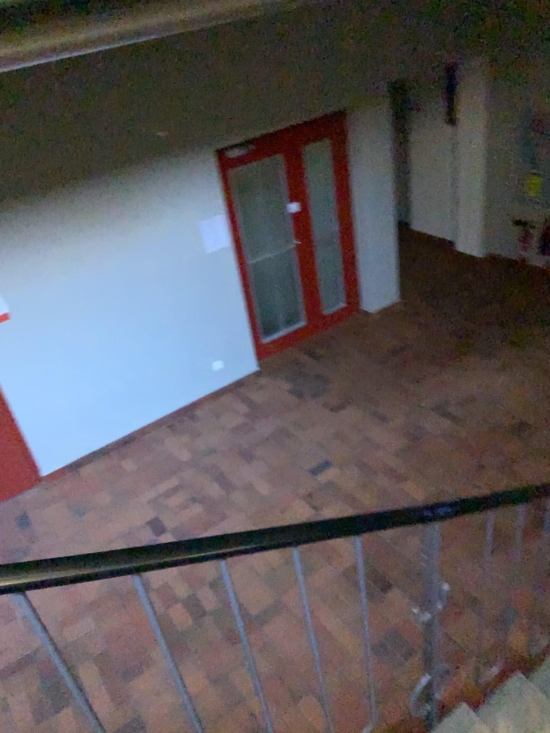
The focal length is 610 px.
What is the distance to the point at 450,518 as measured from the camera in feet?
13.8

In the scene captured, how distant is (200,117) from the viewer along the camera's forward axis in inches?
185

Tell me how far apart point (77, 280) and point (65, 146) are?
97 cm

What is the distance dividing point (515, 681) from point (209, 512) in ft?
8.89

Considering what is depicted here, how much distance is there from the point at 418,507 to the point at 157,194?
120 inches

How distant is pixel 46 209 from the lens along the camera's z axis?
432cm

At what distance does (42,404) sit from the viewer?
4.89m

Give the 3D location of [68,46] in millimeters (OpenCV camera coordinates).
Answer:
(-805, -1230, 2398)

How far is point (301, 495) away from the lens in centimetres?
460

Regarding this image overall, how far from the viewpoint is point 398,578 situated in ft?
12.6

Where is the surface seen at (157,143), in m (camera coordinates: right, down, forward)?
(-0.87, -1.61, 4.57)

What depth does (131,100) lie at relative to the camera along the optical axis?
434 centimetres

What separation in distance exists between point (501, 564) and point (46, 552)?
3146mm

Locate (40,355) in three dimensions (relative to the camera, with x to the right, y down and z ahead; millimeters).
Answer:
(-1800, -27, 4703)

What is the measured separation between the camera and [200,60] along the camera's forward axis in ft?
14.8

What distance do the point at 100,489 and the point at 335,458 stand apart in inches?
75.4

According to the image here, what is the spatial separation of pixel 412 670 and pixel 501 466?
1.83 metres

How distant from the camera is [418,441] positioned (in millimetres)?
4934
